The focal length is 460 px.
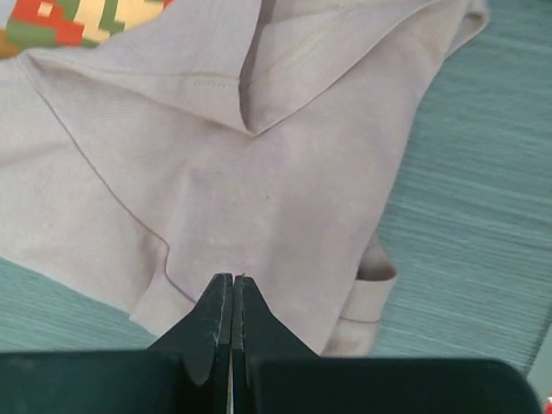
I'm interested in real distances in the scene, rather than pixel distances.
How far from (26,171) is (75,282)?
2.61 inches

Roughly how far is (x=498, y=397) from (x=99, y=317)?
252 mm

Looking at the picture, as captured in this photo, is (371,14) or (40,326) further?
(40,326)

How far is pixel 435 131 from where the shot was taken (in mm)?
242

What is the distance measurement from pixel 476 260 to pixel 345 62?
0.121 m

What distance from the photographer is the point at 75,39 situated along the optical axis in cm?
24.6

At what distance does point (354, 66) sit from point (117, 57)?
119 mm

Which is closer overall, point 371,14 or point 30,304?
point 371,14

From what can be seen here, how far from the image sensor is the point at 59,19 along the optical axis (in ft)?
0.807

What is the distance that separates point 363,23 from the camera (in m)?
0.232

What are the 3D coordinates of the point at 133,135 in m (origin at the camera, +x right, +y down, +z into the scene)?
(-0.073, -0.037, 0.233)

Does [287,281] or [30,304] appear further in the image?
[30,304]

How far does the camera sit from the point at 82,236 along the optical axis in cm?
23.5

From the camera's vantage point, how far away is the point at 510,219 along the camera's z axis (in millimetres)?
242

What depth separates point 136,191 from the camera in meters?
0.230

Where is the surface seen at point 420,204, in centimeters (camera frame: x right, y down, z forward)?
(7.4, -0.1, 24.3)

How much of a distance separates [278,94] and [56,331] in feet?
0.599

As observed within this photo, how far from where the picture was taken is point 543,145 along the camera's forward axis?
24.0 cm

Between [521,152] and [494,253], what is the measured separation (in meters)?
0.052

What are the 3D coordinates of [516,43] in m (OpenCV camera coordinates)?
(0.119, -0.081, 0.240)

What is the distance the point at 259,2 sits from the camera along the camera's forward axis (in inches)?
8.50
